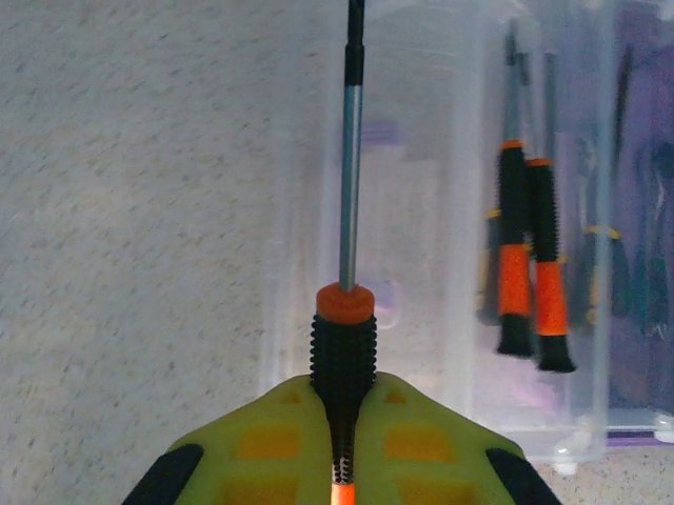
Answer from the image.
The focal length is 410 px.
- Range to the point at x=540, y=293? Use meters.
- 0.181 meters.
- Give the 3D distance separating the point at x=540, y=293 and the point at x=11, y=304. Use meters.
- 0.305 meters.
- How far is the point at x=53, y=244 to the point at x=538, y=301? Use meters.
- 0.284 meters.
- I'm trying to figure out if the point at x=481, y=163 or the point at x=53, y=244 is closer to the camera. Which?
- The point at x=53, y=244.
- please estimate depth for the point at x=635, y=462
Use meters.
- 0.314 meters.
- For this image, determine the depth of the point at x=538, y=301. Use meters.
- 0.181 meters.
